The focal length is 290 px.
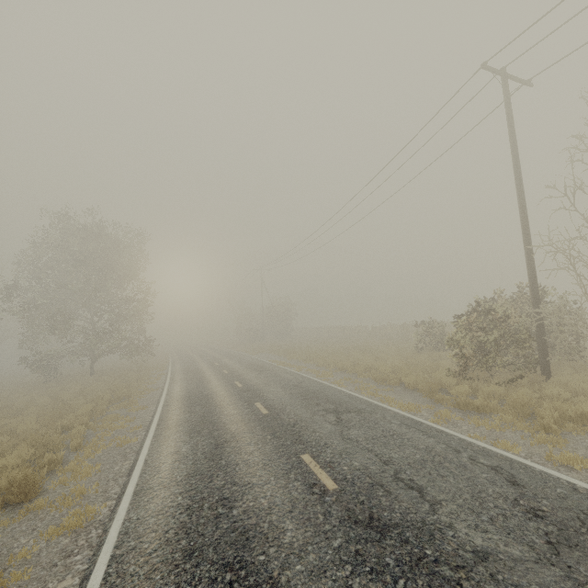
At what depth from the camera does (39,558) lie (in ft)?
15.5

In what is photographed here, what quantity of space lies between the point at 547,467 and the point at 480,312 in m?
7.30

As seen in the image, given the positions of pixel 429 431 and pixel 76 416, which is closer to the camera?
pixel 429 431

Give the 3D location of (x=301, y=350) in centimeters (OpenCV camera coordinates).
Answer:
(75, 541, 2814)

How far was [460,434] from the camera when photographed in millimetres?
7090

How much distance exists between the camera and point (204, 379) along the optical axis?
58.0ft

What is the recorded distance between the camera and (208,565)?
390 cm

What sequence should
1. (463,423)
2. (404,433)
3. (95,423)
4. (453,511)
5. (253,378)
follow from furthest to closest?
(253,378) → (95,423) → (463,423) → (404,433) → (453,511)

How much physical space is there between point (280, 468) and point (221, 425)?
3672 mm

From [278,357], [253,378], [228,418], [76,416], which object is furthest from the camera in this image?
[278,357]

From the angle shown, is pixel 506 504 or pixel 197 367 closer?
pixel 506 504

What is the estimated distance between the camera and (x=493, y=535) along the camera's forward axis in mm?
3826

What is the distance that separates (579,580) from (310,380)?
38.4 ft

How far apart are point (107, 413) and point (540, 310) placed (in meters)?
18.0

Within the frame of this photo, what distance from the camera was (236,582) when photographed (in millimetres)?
3588

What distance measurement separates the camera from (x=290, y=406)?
408 inches

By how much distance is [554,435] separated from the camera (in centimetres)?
678

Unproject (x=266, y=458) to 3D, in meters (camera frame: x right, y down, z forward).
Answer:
(-0.61, 3.72, 6.63)

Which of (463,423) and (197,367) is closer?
(463,423)

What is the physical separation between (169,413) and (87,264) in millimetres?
16173

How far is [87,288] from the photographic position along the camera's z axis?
2355 cm

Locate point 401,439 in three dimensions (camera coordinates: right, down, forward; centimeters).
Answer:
(255, 344, 694)
